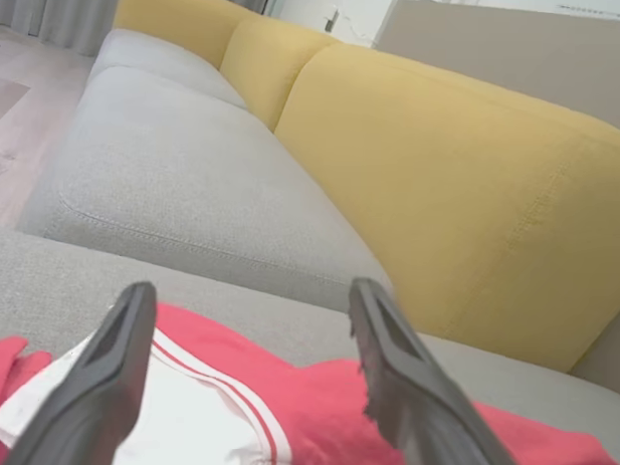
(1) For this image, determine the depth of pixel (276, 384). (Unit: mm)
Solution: 289 mm
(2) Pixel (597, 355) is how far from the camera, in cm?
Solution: 87.9 cm
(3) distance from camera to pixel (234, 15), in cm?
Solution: 263.9 cm
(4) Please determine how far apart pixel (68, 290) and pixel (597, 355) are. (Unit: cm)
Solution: 86.6 cm
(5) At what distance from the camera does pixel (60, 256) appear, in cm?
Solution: 40.0 cm
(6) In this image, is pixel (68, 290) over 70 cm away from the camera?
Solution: no
